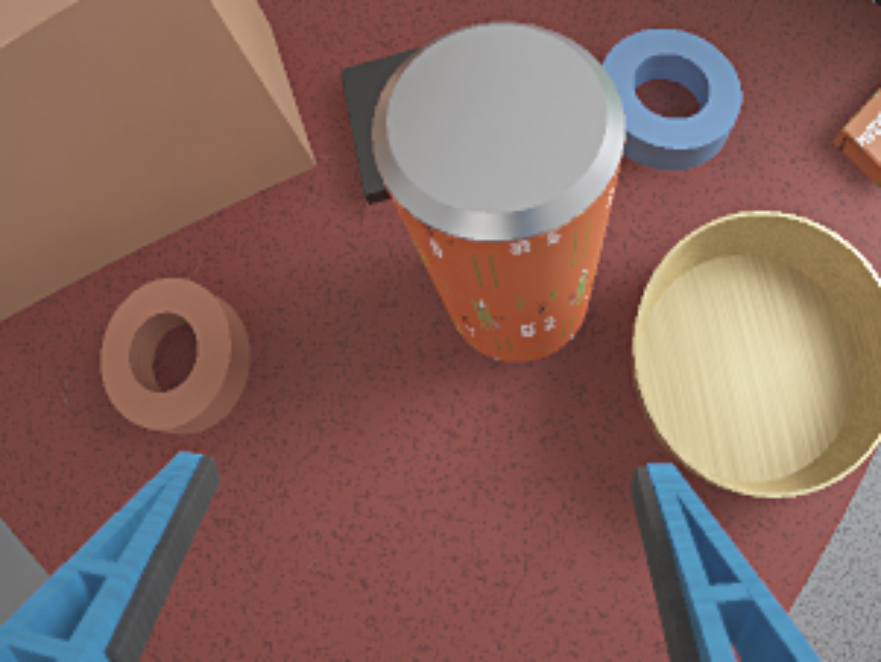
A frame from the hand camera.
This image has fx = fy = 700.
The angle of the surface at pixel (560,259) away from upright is 0°.
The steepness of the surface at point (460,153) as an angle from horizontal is 0°.
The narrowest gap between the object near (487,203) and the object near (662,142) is 4.8 cm.
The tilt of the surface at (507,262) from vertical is 0°.
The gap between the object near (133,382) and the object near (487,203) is 8.2 cm.
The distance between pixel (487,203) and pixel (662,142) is 15.0 cm.
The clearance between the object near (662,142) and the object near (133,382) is 16.8 cm.
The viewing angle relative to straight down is 16°.
